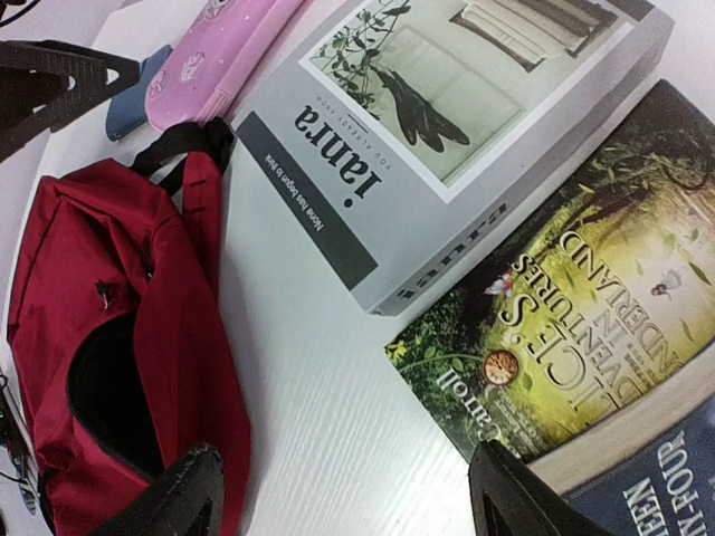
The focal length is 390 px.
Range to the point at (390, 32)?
About 18.6cm
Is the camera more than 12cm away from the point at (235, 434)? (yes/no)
Yes
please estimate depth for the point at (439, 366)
About 18.1cm
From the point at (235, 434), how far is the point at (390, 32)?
About 25.5cm
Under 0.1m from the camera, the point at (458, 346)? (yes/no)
No
